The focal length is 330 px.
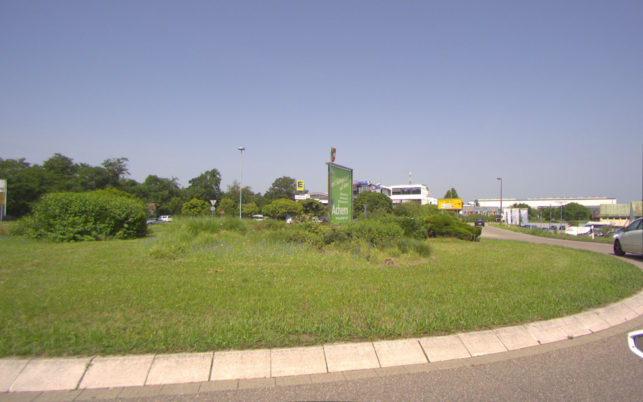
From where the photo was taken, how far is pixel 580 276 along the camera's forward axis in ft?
20.5

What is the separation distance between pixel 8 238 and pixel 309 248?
34.2ft

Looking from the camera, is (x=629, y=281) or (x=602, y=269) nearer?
(x=629, y=281)

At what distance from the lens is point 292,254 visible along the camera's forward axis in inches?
301

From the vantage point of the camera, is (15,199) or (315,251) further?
(15,199)

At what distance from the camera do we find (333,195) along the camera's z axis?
1505cm

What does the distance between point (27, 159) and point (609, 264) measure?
96031mm

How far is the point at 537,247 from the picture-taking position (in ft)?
40.2

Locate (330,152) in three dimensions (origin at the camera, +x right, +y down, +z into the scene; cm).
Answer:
(29, -216, 1462)

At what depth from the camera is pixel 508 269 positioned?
277 inches

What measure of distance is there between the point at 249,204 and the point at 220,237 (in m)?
65.9

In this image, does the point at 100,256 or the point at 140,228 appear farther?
the point at 140,228

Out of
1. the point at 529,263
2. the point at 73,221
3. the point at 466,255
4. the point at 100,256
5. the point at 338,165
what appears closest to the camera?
the point at 100,256

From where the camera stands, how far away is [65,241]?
31.9ft

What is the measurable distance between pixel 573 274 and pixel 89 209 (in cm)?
1476

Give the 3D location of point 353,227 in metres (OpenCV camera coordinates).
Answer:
(0.93, 0.73, 10.40)

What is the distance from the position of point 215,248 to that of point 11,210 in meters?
84.8

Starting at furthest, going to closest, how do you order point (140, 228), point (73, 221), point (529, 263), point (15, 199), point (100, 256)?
point (15, 199) > point (140, 228) > point (73, 221) > point (529, 263) > point (100, 256)

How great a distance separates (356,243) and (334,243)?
1902 mm

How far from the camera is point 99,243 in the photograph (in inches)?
359

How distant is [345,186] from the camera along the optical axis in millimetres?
16296

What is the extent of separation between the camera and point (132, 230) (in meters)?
12.9

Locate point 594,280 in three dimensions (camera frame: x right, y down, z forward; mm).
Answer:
(4900, 1346, 5977)
